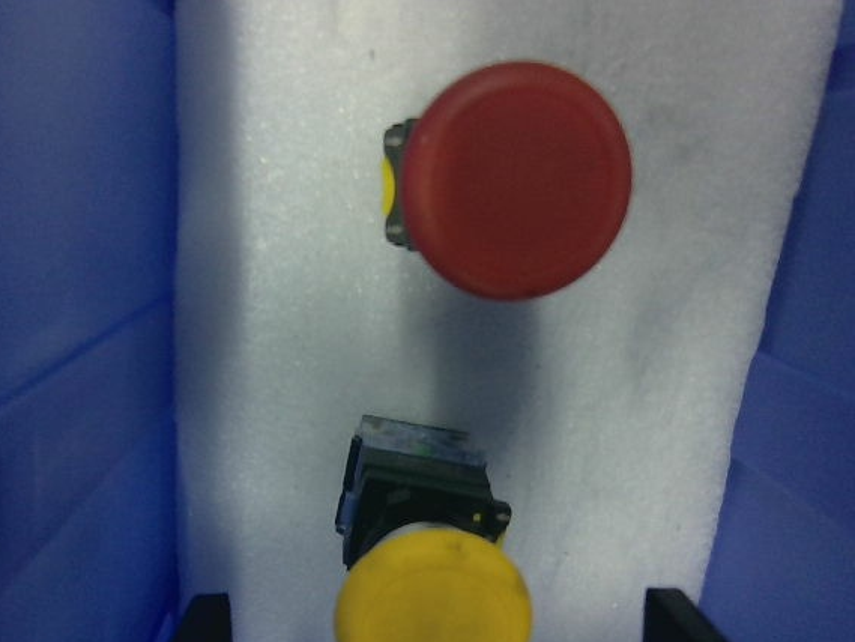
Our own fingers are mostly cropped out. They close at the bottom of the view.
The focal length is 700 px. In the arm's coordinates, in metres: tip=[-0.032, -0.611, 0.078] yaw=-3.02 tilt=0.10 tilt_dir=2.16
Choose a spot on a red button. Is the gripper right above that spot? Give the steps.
Red button: at (516, 172)
Where the gripper would land: (432, 611)
Error right in the picture: about 0.011 m
Error up in the picture: about 0.095 m
Picture right, in the arm's axes = (cos(yaw), sin(yaw)) = (cos(-3.02), sin(-3.02)) = (-0.993, -0.121)
Picture up, in the arm's axes = (-sin(yaw), cos(yaw)) = (0.121, -0.993)
Move = error right * picture right + error up * picture up = 0.011 * (-0.993, -0.121) + 0.095 * (0.121, -0.993) = (0.001, -0.096) m
Goal = tip + move = (-0.032, -0.611) + (0.001, -0.096) = (-0.031, -0.707) m
Length of the move = sqrt(0.001^2 + (-0.096)^2) = 0.096 m
Lined up (within 0.02 m)? 0.096 >= 0.02, so no
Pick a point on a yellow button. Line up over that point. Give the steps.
Yellow button: at (432, 615)
Where the gripper would land: (432, 611)
Error right in the picture: about -0.003 m
Error up in the picture: about 0.015 m
Picture right, in the arm's axes = (cos(yaw), sin(yaw)) = (cos(-3.02), sin(-3.02)) = (-0.993, -0.121)
Picture up, in the arm's axes = (-sin(yaw), cos(yaw)) = (0.121, -0.993)
Move = error right * picture right + error up * picture up = -0.003 * (-0.993, -0.121) + 0.015 * (0.121, -0.993) = (0.005, -0.015) m
Goal = tip + move = (-0.032, -0.611) + (0.005, -0.015) = (-0.027, -0.626) m
Length of the move = sqrt(0.005^2 + (-0.015)^2) = 0.016 m
Lined up already (within 0.02 m)? 0.016 < 0.02, so yes
